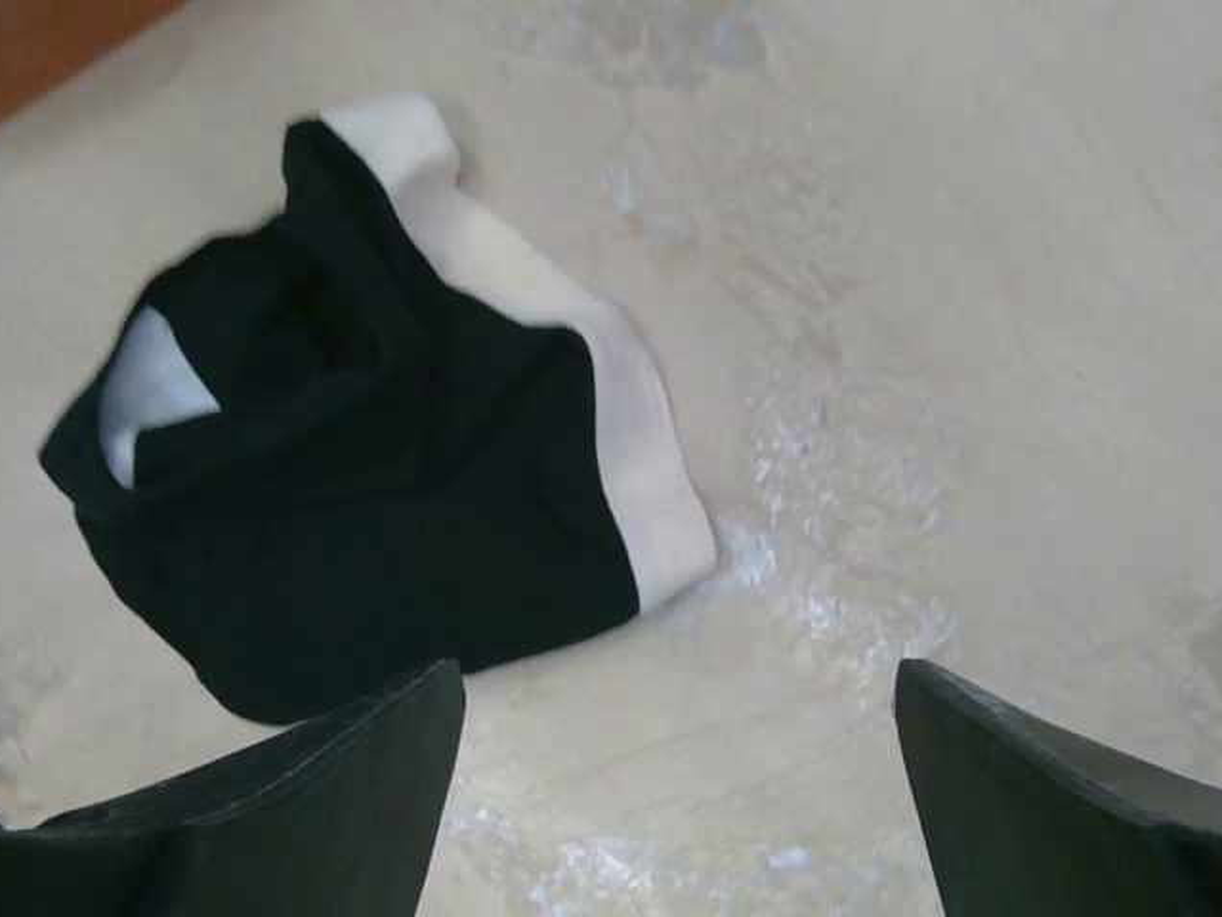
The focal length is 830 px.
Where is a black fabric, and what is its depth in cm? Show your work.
Location: (361, 530)
Endpoints: (147, 289), (544, 650)
Apparent span = √((544 - 147)² + (650 - 289)²) = 537 px
Real span ≈ 20.7 cm
Distance from the camera = focal length × real span / apparent span = 830 × 20.7 / 537 = 32.0 cm
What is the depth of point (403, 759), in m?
0.115
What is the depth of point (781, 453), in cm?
34.4
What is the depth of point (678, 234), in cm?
34.5
